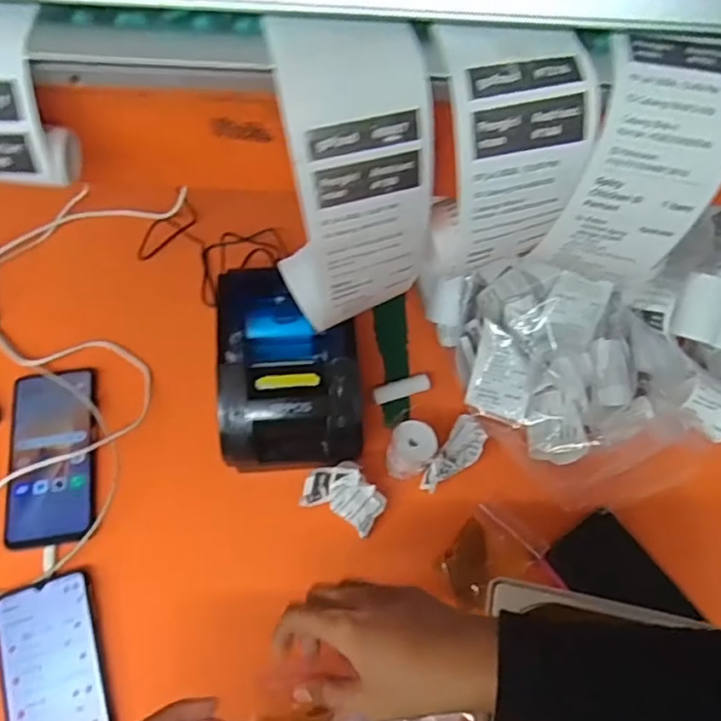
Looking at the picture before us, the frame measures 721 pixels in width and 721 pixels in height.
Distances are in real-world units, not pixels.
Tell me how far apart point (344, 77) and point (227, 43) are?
0.052m

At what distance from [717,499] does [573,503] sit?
14.5 centimetres

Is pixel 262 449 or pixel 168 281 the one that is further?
pixel 168 281

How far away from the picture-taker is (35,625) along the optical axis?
503 mm

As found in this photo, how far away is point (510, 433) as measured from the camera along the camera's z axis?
589 mm

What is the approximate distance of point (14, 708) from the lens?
1.566ft

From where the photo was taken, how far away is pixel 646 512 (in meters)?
0.574

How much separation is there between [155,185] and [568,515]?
1.869 ft

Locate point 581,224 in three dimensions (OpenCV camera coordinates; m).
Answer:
(0.100, -0.061, 0.280)

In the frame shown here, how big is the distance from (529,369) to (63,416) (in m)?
0.440

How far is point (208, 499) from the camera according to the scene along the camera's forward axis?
1.933ft

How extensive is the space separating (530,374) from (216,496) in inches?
12.49

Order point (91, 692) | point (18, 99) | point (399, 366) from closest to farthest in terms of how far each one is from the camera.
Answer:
point (18, 99), point (91, 692), point (399, 366)

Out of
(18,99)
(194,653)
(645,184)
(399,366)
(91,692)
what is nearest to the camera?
(18,99)

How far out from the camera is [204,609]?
557 mm

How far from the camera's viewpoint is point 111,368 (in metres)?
0.620

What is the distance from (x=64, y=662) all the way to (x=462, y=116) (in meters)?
0.502

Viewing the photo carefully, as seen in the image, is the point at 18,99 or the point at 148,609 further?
the point at 148,609

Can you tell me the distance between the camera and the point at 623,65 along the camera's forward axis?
241mm

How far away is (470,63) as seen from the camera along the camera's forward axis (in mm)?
236

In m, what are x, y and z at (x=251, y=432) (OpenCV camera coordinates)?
(-0.095, 0.063, 0.539)

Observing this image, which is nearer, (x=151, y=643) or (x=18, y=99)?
(x=18, y=99)

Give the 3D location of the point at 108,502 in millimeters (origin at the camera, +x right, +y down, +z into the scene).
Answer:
(-228, 128, 560)
